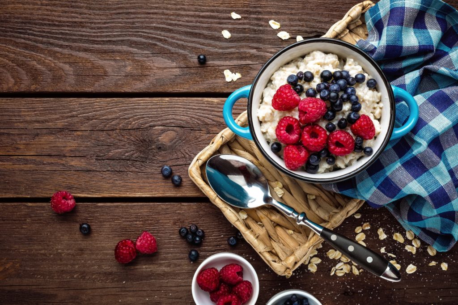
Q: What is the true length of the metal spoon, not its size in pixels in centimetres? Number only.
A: 21.2
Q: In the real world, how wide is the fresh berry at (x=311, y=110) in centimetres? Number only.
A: 2.0
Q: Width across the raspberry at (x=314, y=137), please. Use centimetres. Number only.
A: 2.1
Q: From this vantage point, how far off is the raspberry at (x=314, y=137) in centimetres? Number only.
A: 44.4
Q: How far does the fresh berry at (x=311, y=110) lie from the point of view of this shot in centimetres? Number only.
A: 42.4
